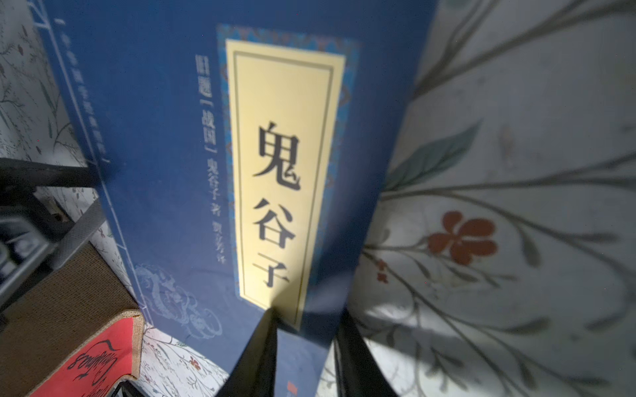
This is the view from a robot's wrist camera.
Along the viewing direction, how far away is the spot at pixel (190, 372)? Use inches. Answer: 8.8 inches.
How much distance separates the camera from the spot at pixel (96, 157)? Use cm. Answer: 9.8 centimeters.
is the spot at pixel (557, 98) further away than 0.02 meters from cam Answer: Yep.
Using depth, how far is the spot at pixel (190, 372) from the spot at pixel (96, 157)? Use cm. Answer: 22.3 centimeters.
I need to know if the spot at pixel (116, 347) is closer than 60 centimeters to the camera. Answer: Yep.
